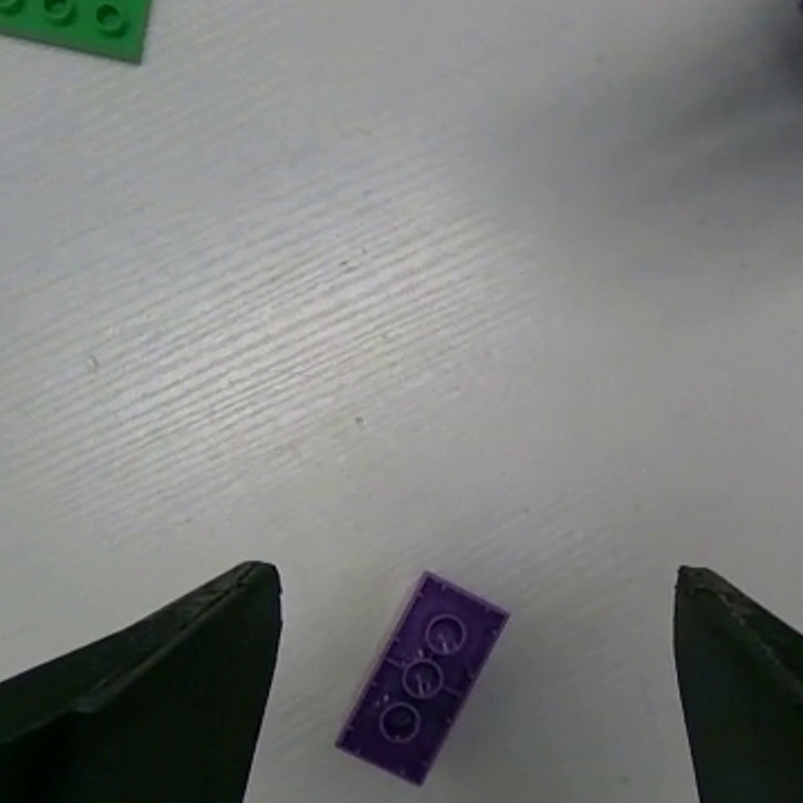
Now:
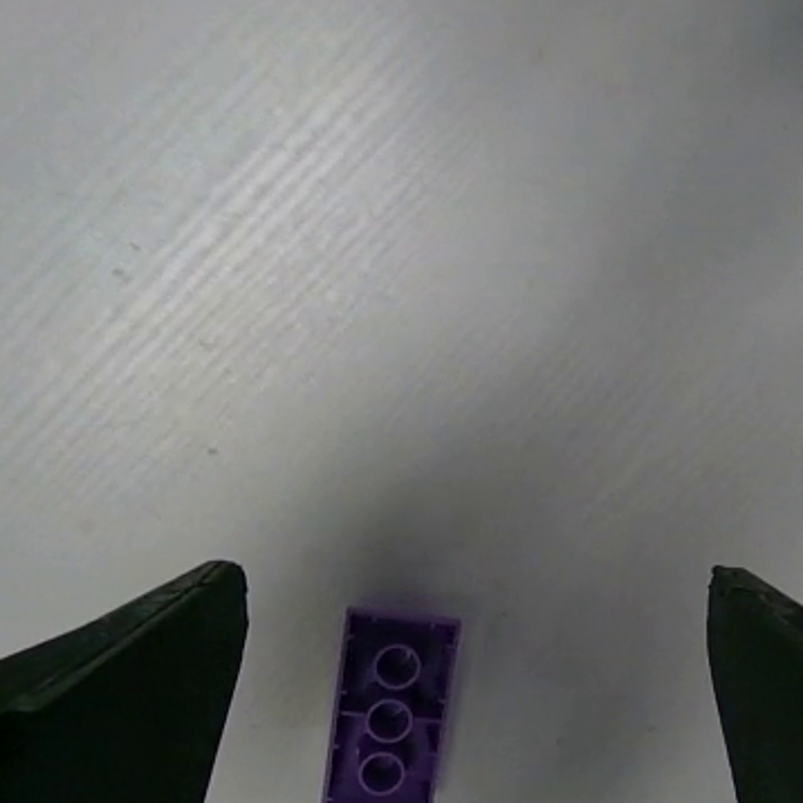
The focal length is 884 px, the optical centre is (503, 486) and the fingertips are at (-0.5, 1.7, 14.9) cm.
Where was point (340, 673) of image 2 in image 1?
[399, 624]
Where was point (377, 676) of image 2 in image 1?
[427, 637]
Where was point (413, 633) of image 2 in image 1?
[469, 611]
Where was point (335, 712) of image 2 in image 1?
[382, 656]
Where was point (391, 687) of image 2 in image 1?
[435, 650]
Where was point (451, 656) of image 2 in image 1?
[493, 641]
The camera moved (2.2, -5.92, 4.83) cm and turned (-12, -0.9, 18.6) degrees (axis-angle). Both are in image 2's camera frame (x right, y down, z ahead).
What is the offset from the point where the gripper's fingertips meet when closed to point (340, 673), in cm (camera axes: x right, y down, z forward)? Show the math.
Match in image 1: (399, 624)
Lens distortion: small
With the camera's turn undone = (399, 624) rotated by (12, 0.9, -18.6) degrees = (433, 464)
Parallax in y = 464 − 673 = -209 px
Pixels from centre = 464 − 486 = -22 px
Depth = (focal length × move down − pixels from centre × move ahead) ÷ parallax = (884 × (-5.92) − (-22) × 4.83) ÷ (-209) = (-5233.28 − (-106.26)) ÷ (-209) = -5127.02 ÷ (-209) = 24.5 cm
Right of the camera = (x − centre x) × depth ÷ focal length = (340 − 503) × 24.5 ÷ 884 = -4.5 cm
Down from the camera = (y − centre y) × depth ÷ focal length = (673 − 486) × 24.5 ÷ 884 = 5.2 cm
From the fingertips = (right, down, depth) − fingertips = (-4.5, 5.2, 24.5) − (-0.5, 1.7, 14.9) = (-4.0, 3.5, 9.6) cm
If I closed now, would that point be between the fingertips? no
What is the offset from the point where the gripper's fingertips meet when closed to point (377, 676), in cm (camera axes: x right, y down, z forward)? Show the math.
Match in image 1: (427, 637)
Lens distortion: small
With the camera's turn undone = (427, 637) rotated by (12, 0.9, -18.6) degrees = (464, 467)
Parallax in y = 467 − 676 = -209 px
Pixels from centre = 467 − 486 = -19 px
Depth = (focal length × move down − pixels from centre × move ahead) ÷ parallax = (884 × (-5.92) − (-19) × 4.83) ÷ (-209) = (-5233.28 − (-91.77)) ÷ (-209) = -5141.51 ÷ (-209) = 24.6 cm
Right of the camera = (x − centre x) × depth ÷ focal length = (377 − 503) × 24.6 ÷ 884 = -3.5 cm
Down from the camera = (y − centre y) × depth ÷ focal length = (676 − 486) × 24.6 ÷ 884 = 5.3 cm
From the fingertips = (right, down, depth) − fingertips = (-3.5, 5.3, 24.6) − (-0.5, 1.7, 14.9) = (-3.0, 3.6, 9.7) cm
If I closed now, would that point be between the fingertips? no
